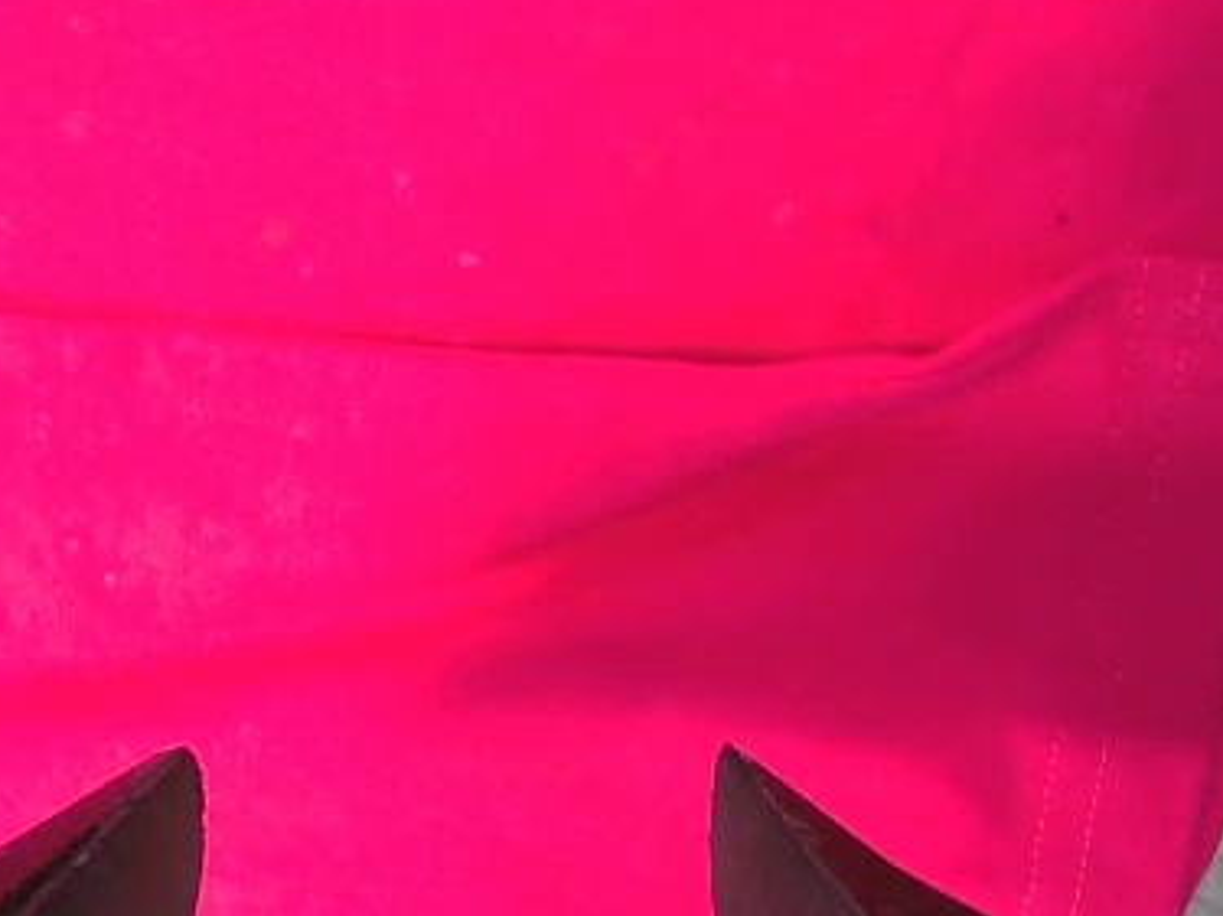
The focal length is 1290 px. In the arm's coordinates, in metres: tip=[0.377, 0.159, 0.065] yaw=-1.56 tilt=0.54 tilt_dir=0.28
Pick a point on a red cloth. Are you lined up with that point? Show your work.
Red cloth: pixel (464, 347)
Going straight down, the gripper lands at: (516, 634)
Offset right in the image ≈ -0.008 m
Offset up in the image ≈ 0.044 m
Image right, in the arm's axes = (cos(yaw), sin(yaw)) = (cos(-1.56), sin(-1.56)) = (0.011, -1.000)
Image up, in the arm's axes = (-sin(yaw), cos(yaw)) = (1.000, 0.011)
Move = offset right × image right + offset up × image up = -0.008 × (0.011, -1.000) + 0.044 × (1.000, 0.011) = (0.044, 0.008) m
New position = tip + move = (0.377, 0.159) + (0.044, 0.008) = (0.421, 0.167) m
Length of the move = √(0.044² + 0.008²) = 0.045 m
Lined up (within 0.02 m)? 0.045 ≥ 0.02, so no
